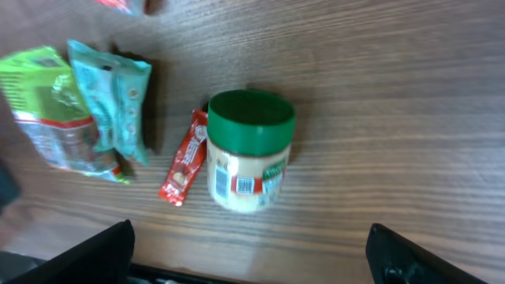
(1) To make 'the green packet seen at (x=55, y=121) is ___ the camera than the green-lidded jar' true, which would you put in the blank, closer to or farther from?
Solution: Farther from
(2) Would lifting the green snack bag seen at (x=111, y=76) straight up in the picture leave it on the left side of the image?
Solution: Yes
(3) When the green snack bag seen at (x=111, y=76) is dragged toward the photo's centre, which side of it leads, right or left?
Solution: Right
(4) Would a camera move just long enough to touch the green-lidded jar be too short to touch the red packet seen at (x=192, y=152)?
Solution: Yes
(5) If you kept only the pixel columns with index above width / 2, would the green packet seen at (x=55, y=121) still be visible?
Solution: No
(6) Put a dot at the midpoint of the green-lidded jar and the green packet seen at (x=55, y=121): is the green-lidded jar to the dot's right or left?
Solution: Right
